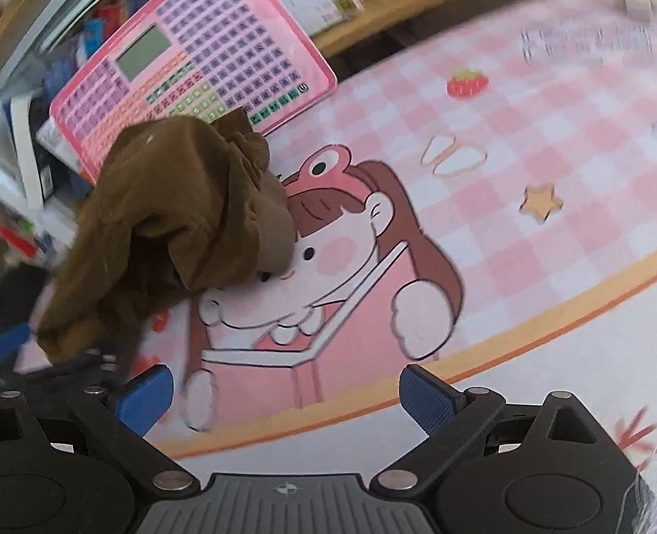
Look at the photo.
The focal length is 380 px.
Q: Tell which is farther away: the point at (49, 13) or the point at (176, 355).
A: Probably the point at (49, 13).
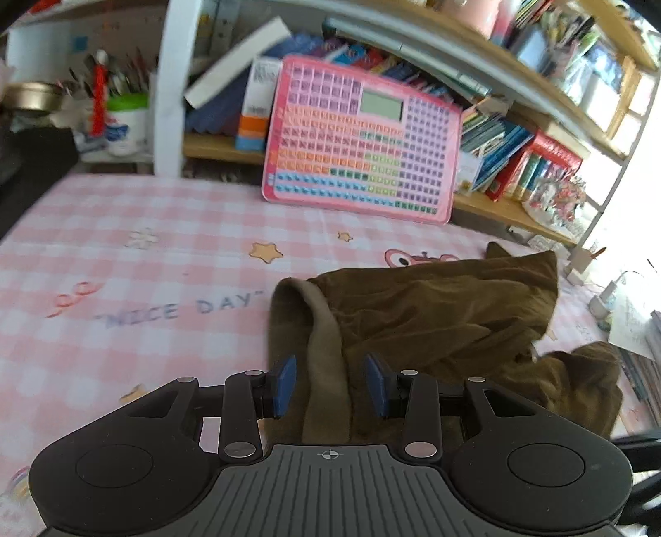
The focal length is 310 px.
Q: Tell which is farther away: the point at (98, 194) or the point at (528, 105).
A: Probably the point at (528, 105).
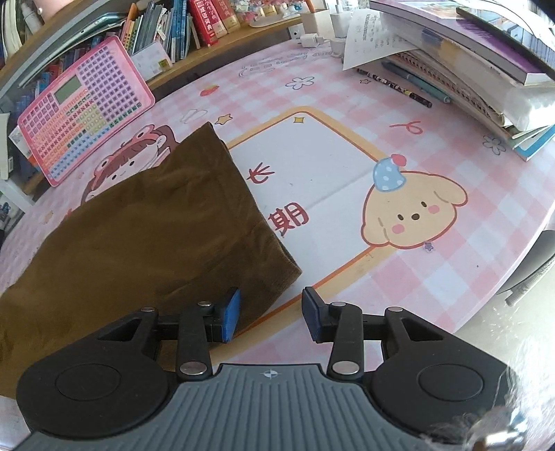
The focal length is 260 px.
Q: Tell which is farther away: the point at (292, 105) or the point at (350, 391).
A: Probably the point at (292, 105).
